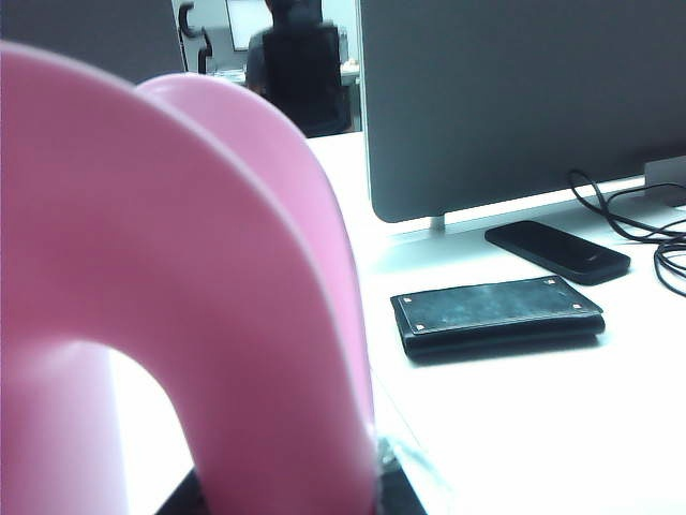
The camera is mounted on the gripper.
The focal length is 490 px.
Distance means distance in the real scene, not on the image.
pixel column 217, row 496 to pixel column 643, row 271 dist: 57.1 centimetres.
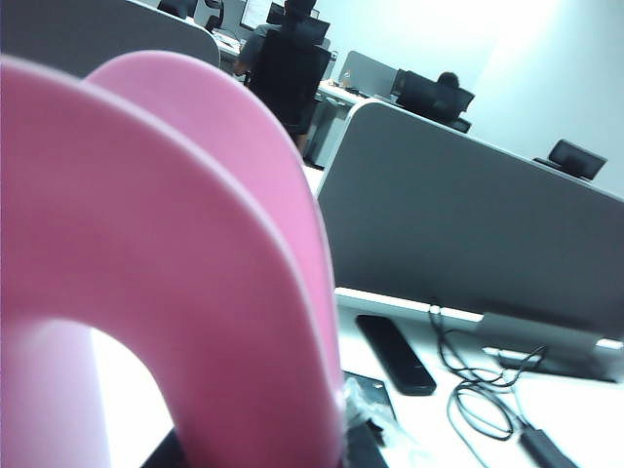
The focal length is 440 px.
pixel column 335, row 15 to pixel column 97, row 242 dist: 406.5 centimetres.
